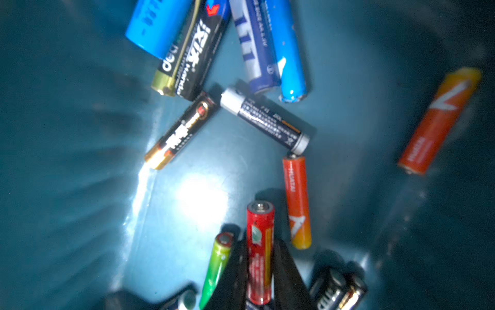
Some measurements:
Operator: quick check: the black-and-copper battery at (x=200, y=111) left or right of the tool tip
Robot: I'm going with left.
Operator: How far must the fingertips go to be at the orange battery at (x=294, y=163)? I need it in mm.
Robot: 51 millimetres in a straight line.
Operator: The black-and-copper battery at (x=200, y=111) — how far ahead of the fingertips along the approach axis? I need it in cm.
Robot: It's 1.5 centimetres.
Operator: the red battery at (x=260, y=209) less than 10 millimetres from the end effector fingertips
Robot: no
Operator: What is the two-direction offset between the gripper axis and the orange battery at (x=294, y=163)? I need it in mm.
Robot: Shift 15 millimetres to the right and 48 millimetres up.
